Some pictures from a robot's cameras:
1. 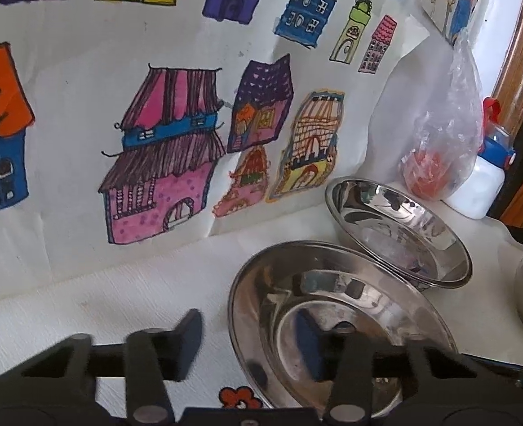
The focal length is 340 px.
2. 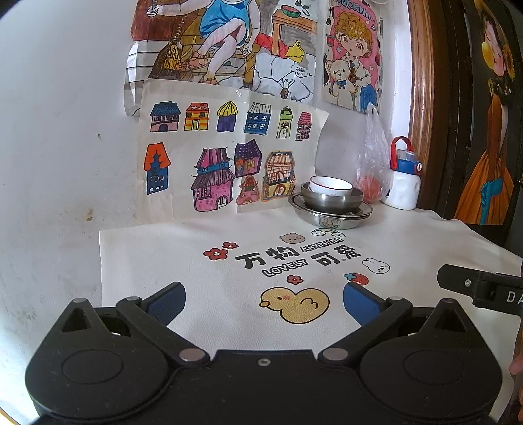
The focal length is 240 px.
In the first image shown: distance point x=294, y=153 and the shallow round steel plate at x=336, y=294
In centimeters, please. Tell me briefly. roughly 11.9 cm
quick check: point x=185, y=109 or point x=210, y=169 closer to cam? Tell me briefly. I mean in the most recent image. It looks like point x=185, y=109 is nearer.
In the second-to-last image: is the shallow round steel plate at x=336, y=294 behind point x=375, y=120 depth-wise Nope
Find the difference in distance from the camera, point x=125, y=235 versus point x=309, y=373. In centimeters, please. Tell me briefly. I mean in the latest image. Depth difference is 27.7 cm.
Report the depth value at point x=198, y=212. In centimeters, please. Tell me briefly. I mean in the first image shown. It's about 23.4 cm away.
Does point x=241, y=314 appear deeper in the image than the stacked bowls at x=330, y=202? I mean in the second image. Nope
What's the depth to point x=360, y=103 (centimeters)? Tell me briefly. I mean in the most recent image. It's 56.2 cm away.
